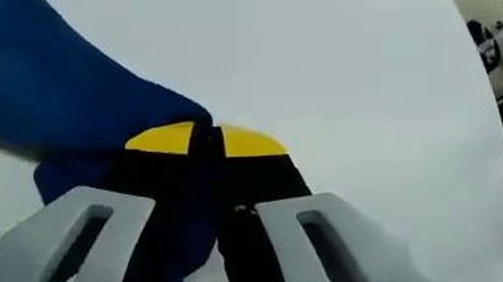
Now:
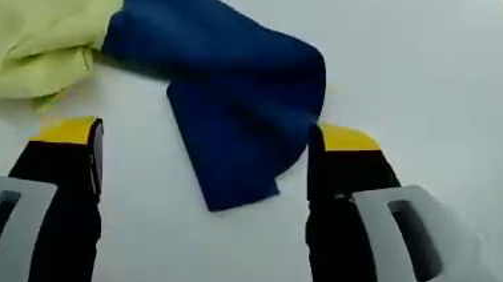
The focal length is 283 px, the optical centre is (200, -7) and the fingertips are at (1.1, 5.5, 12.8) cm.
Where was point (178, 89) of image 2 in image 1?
[46, 175]
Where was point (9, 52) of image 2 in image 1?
out of view
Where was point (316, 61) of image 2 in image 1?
[200, 124]
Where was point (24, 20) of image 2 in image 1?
out of view
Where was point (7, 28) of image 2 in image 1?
out of view
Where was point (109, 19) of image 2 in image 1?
out of view
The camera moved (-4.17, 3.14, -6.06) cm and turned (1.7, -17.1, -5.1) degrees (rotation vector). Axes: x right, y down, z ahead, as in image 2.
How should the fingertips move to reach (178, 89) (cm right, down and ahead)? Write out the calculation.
In image 1: (46, 175)
Lens distortion: too large to triangulate
Depth ≈ 19.8 cm
Right of the camera ≈ -1.5 cm
Down from the camera ≈ 7.1 cm
Offset = (right, down, depth) - fingertips = (-1.5, 7.1, 19.8) - (1.1, 5.5, 12.8) = (-2.6, 1.6, 7.0) cm
Between the fingers? no
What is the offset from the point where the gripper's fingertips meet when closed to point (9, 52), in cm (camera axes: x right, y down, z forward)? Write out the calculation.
In image 1: out of view, so can't triangulate
Depth ≈ 19.3 cm
Right of the camera ≈ -15.8 cm
Down from the camera ≈ 4.9 cm
Offset = (right, down, depth) - fingertips = (-15.8, 4.9, 19.3) - (1.1, 5.5, 12.8) = (-16.9, -0.6, 6.5) cm
Between the fingers? no
